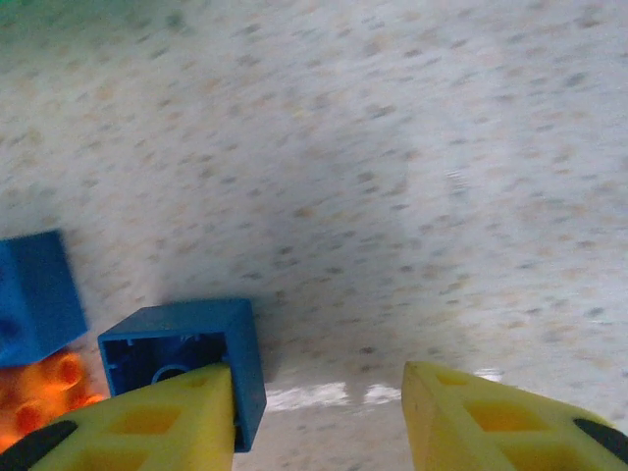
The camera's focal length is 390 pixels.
distance camera the hollow blue brick at pixel <186, 343>
3.8 inches
Give me the range from the camera to the spot at <532, 78>.
3.6 inches
Depth reading at the spot at <456, 309>?
4.1 inches
Quick one: depth of the spot at <92, 285>?
4.4 inches
Depth of the spot at <444, 396> from the viewer?
2.8 inches
What is the depth value of the spot at <424, 73>?
3.7 inches
Tell me the distance between the camera and the spot at <584, 378>.
4.1 inches
